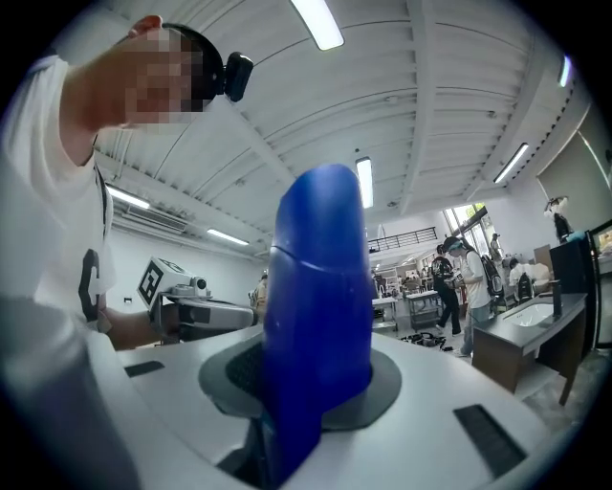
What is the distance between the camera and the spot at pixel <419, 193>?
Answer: The depth is 264.5 cm.
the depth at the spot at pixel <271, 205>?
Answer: Its depth is about 283.9 cm.
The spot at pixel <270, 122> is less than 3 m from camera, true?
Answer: yes
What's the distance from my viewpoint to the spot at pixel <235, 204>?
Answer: Roughly 264.2 cm from the viewpoint.
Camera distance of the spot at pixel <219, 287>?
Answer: About 396.8 cm from the camera.
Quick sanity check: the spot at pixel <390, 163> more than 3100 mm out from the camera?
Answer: no
